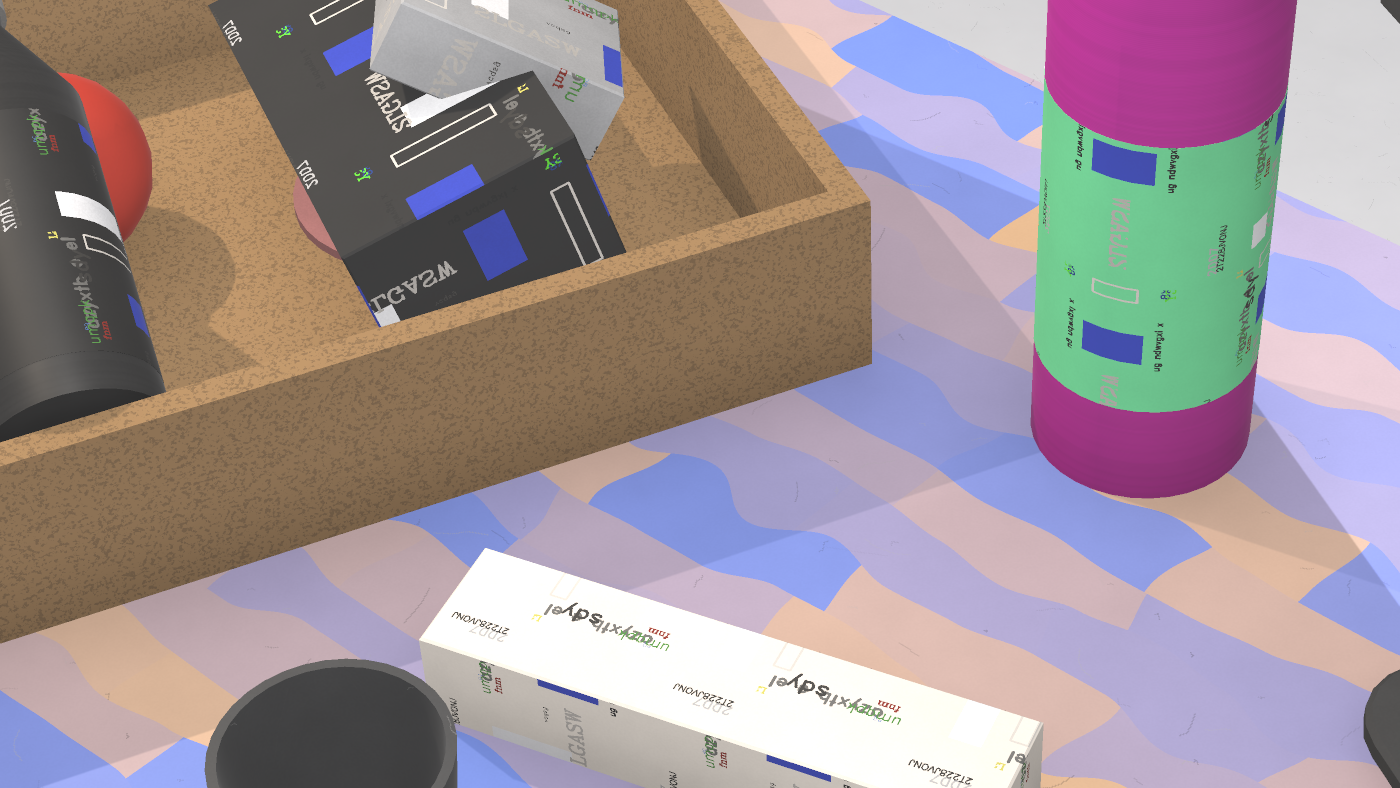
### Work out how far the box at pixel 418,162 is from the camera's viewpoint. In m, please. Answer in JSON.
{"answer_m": 1.028}

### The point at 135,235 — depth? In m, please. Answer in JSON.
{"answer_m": 1.122}

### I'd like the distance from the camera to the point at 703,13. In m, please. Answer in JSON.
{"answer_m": 1.089}

